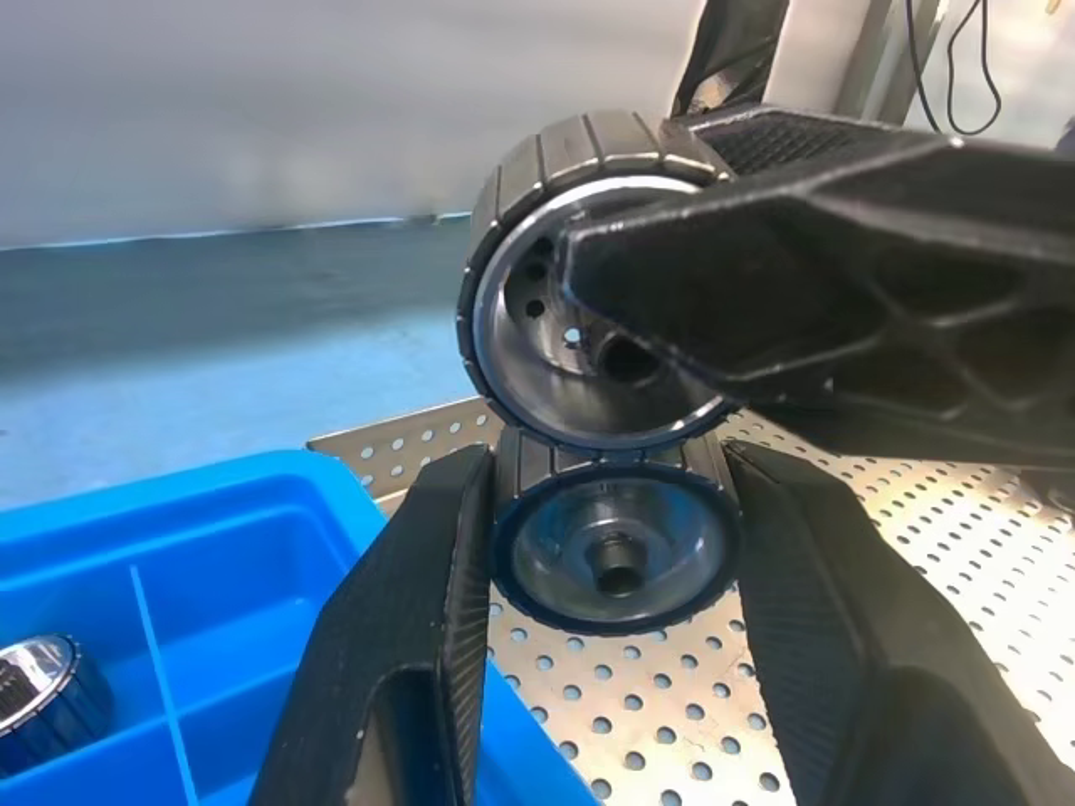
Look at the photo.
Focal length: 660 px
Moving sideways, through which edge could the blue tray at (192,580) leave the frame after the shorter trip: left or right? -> left
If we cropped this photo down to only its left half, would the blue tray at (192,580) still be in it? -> yes
